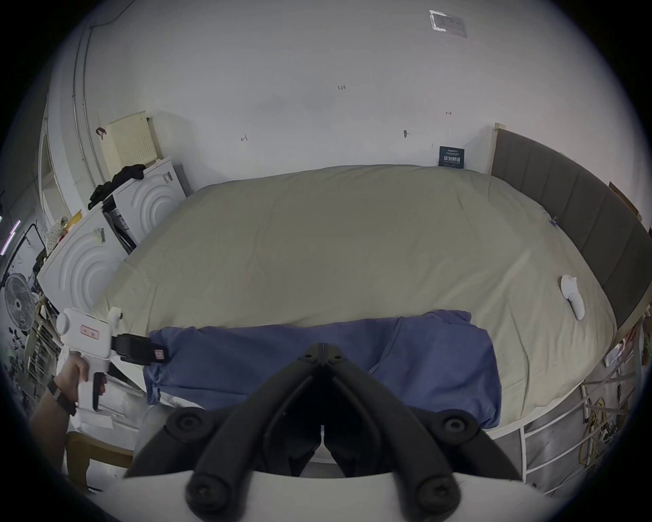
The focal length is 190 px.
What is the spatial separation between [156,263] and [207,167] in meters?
0.960

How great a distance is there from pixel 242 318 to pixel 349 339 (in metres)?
0.211

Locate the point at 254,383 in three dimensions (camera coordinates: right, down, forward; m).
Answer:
(-0.103, 0.175, 0.231)

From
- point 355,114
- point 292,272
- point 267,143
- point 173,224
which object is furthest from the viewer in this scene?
point 267,143

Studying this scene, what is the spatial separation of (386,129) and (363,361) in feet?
3.698

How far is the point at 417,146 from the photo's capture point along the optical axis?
92.1 cm

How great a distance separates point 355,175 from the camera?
33.20 inches

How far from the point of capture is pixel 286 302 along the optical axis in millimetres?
363

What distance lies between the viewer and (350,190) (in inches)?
28.12

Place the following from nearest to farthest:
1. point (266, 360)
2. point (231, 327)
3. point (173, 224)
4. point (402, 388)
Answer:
point (402, 388) < point (266, 360) < point (231, 327) < point (173, 224)

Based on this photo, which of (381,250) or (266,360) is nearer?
(266,360)

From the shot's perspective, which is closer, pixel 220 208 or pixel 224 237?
pixel 224 237

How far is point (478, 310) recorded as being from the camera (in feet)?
0.935

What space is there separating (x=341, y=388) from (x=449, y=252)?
17.65 inches

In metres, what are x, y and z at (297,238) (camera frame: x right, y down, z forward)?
(-0.077, -0.061, 0.513)

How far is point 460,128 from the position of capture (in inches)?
30.48

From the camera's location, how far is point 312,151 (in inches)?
40.65

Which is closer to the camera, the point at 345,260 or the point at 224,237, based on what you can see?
the point at 345,260

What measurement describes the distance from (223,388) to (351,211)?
0.552 metres

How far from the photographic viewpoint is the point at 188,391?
0.208 metres

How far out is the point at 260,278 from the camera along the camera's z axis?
1.377 ft

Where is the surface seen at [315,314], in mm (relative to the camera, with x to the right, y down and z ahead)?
(-19, 95, 337)

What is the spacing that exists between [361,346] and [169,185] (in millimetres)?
1530
